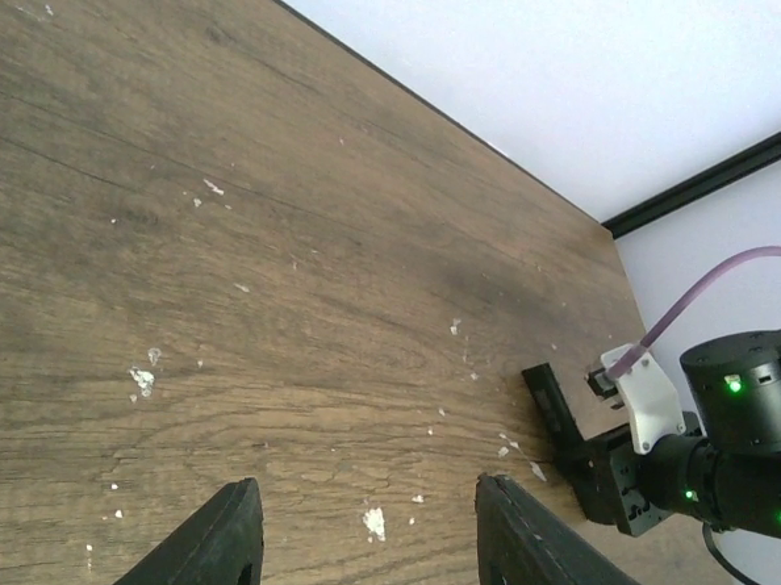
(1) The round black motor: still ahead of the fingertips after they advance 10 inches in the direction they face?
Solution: no
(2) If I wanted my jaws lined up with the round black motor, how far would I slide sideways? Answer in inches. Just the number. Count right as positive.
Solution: 8.4
